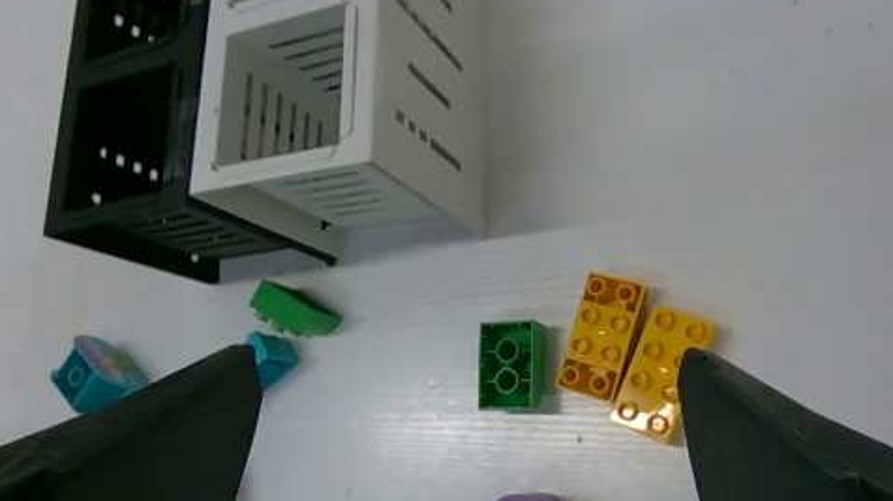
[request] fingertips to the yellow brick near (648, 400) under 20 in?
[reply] yep
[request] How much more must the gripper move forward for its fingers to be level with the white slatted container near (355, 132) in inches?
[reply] 7.1 in
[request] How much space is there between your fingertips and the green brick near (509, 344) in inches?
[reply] 10.0 in
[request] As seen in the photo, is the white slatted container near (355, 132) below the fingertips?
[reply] nope
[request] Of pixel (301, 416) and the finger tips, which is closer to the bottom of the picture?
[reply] pixel (301, 416)
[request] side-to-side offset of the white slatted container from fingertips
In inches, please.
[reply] left: 2.3 in
